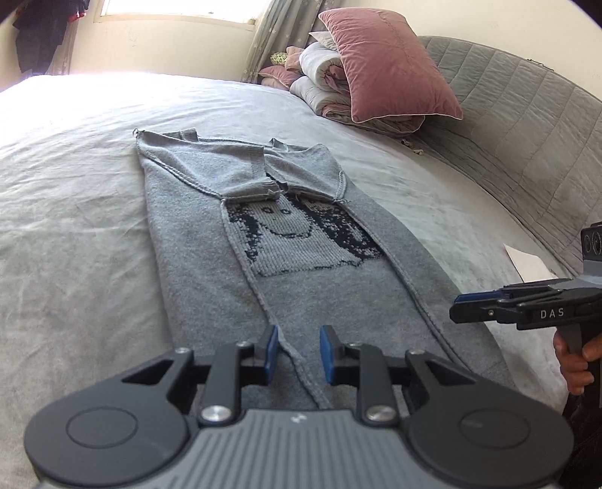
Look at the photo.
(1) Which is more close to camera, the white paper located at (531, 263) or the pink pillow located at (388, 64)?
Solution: white paper
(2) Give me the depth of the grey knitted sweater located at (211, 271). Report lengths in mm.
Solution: 193
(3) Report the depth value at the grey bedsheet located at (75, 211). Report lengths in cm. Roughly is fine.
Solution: 20
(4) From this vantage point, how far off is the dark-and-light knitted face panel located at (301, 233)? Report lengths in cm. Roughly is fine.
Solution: 28
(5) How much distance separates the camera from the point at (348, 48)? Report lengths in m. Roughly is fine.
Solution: 0.78
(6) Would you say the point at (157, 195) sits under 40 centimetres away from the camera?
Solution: Yes.
